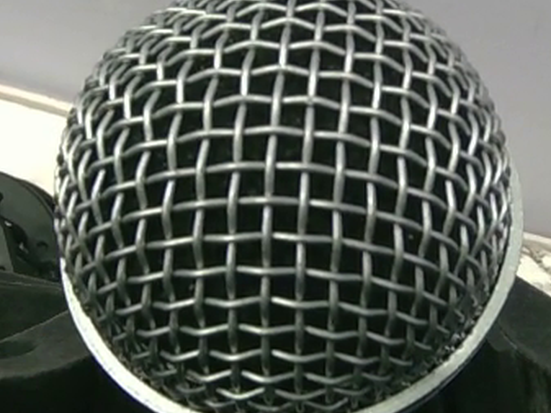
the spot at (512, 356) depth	6.7 cm
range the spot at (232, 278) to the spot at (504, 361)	3.1 cm
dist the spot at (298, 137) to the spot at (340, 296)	1.6 cm
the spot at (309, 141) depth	6.4 cm
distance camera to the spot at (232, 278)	6.6 cm
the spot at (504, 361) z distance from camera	6.9 cm
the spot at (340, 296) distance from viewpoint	6.5 cm
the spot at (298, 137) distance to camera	6.4 cm
